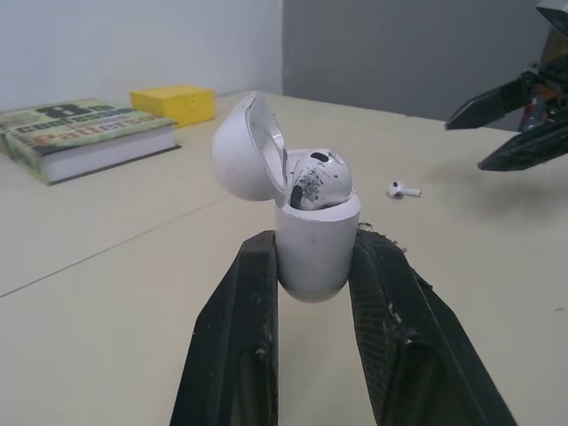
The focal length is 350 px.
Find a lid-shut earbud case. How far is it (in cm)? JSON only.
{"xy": [253, 164], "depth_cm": 6.9}
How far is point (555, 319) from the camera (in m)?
0.199
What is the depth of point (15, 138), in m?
0.412
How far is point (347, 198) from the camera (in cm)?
8.0
